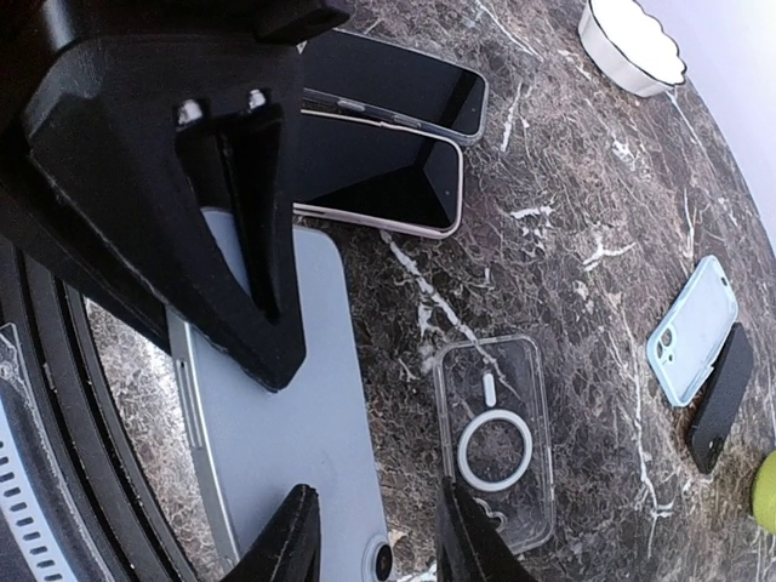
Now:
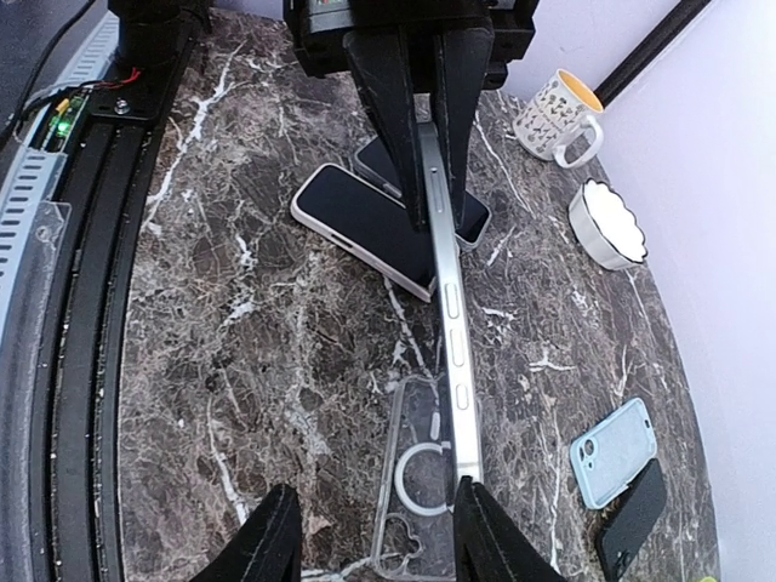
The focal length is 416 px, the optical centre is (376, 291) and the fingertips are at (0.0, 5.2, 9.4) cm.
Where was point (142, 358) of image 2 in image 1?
[156, 452]
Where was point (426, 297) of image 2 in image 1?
[435, 235]
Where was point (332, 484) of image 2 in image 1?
[395, 496]
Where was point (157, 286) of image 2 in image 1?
[132, 369]
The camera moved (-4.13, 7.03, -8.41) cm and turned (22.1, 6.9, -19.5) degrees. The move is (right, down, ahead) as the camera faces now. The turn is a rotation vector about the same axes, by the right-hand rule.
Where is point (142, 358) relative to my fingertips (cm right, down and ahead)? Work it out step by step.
Match in image 1: (156, 452)
Lens distortion: noticeable, but triangulation still works here
Corrected for the turn = (156, 452) rotated by (-22.1, -6.9, 19.5) degrees = (-67, 572)
Shift in y = 572 - 358 = 214 px
Pixels from centre = 572 - 291 = 281 px
Depth = (focal length × move down - pixels from centre × move ahead) / shift = (416 × 7.03 - 281 × (-8.41)) / 214 = (2924.48 - (-2363.21)) / 214 = 5287.69 / 214 = 24.7 cm
Right of the camera ≈ -15.7 cm
Down from the camera ≈ 4.5 cm
Offset = (right, down, depth) - fingertips = (-15.7, 4.5, 24.7) - (0.0, 5.2, 9.4) = (-15.7, -0.7, 15.3) cm
Between the fingers? no
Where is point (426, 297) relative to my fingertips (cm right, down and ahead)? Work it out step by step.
Match in image 1: (435, 235)
Lens distortion: small
Corrected for the turn = (435, 235) rotated by (-22.1, -6.9, 19.5) degrees = (374, 410)
Shift in y = 410 - 297 = 113 px
Pixels from centre = 410 - 291 = 119 px
Depth = (focal length × move down - pixels from centre × move ahead) / shift = (416 × 7.03 - 119 × (-8.41)) / 113 = (2924.48 - (-1000.79)) / 113 = 3925.27 / 113 = 34.7 cm
Right of the camera = (x - centre x) × depth / focal length = (426 - 376) × 34.7 / 416 = 4.2 cm
Down from the camera = (y - centre y) × depth / focal length = (297 - 291) × 34.7 / 416 = 0.5 cm
Offset = (right, down, depth) - fingertips = (4.2, 0.5, 34.7) - (0.0, 5.2, 9.4) = (4.2, -4.7, 25.3) cm
Between the fingers? no
